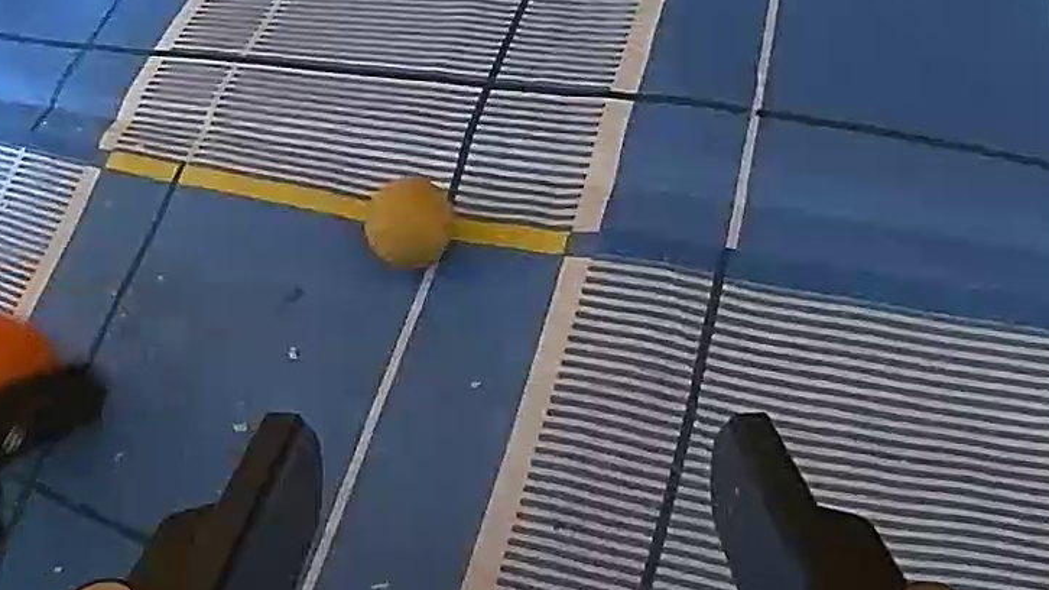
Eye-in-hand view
Report the depth value at the small matte tan ball-shaped fruit seen at (408, 217). Measure in cm. Format: JSON
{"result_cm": 22.9}

How wide is the small matte tan ball-shaped fruit seen at (408, 217), for grasping purposes, in cm? Format: JSON
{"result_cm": 2.3}

